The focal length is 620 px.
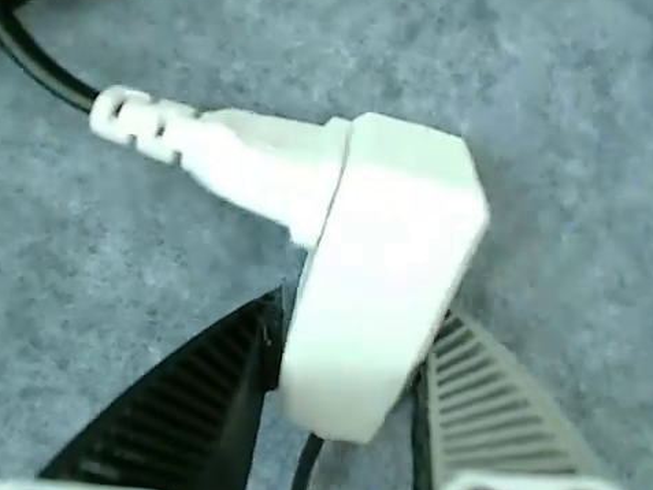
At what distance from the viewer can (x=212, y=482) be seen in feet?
0.284

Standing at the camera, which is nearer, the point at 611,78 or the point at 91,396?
the point at 611,78

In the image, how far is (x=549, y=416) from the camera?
91mm

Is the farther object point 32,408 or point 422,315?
point 32,408

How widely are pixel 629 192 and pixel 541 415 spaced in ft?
0.155

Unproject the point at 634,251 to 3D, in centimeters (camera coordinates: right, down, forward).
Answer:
(5.8, 0.1, 11.8)

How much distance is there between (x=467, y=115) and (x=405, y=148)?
0.066ft

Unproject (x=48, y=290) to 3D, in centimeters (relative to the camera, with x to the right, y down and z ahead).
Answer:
(-5.9, 1.0, 13.1)

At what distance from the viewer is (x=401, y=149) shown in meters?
0.095

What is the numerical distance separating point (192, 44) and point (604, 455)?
0.121m

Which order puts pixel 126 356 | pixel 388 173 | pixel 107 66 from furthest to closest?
pixel 126 356 → pixel 107 66 → pixel 388 173

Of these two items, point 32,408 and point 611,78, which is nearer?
point 611,78

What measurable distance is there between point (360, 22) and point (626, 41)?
4.4 centimetres

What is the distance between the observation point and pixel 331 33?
10.5 cm

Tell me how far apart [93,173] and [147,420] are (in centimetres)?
5.1

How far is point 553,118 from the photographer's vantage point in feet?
0.356

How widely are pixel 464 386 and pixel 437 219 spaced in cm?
2.8

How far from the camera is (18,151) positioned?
11.8cm

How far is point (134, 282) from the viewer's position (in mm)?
128

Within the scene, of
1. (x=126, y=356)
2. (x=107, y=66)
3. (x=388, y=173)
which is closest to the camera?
(x=388, y=173)

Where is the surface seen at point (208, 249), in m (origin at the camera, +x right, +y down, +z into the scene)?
(-0.024, 0.001, 0.124)

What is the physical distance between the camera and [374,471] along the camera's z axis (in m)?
0.144

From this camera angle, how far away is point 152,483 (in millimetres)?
82
